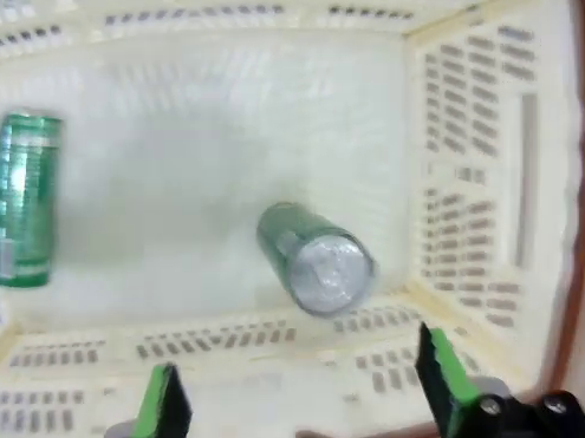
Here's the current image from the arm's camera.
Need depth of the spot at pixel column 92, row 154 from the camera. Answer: Approximately 0.312m.
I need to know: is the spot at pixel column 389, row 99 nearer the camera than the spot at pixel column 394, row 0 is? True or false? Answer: False.
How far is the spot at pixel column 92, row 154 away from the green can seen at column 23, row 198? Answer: Approximately 0.066m.
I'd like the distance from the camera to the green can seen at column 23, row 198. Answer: Approximately 0.282m.
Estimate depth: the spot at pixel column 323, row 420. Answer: Approximately 0.209m.
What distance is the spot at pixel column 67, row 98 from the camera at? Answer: Approximately 0.299m.
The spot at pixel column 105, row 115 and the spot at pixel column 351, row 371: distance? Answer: Approximately 0.263m.
